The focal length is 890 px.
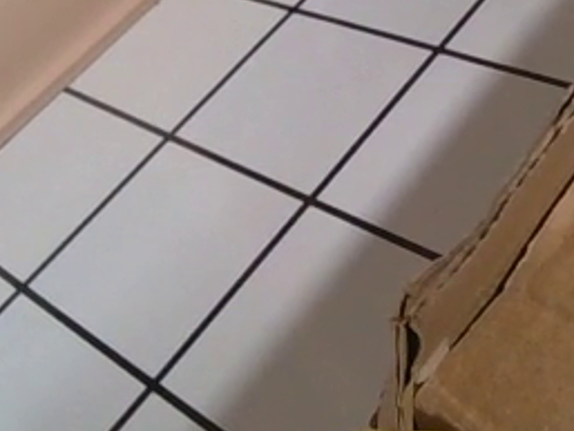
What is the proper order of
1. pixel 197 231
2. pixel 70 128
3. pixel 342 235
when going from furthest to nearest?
1. pixel 70 128
2. pixel 197 231
3. pixel 342 235

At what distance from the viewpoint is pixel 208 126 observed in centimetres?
44.4

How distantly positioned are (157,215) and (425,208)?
13.0 cm

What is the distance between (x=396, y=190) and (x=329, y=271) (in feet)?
0.148

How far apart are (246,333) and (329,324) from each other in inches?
1.36

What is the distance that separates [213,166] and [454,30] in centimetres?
13.3

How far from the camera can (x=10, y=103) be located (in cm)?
52.7

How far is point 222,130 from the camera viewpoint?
17.27 inches

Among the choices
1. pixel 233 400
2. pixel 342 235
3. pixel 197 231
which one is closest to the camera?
pixel 233 400

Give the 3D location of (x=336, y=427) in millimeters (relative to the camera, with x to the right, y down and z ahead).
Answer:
(18, 74, 313)

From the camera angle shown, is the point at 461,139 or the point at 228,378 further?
the point at 461,139

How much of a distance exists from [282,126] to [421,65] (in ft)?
0.236

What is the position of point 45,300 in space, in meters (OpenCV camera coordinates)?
(-0.107, 0.037, 0.411)

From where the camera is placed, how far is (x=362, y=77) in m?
0.423

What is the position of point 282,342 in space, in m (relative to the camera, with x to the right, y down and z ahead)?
(-0.001, 0.048, 0.345)

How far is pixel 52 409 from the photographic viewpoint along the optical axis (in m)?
0.369

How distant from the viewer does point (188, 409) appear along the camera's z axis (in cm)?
34.3

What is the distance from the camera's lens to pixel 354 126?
404 mm

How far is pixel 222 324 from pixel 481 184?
119 mm

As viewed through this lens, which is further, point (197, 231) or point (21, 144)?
point (21, 144)

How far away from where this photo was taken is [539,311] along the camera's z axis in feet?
0.400

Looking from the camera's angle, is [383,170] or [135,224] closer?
[383,170]

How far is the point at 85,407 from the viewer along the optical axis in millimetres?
363
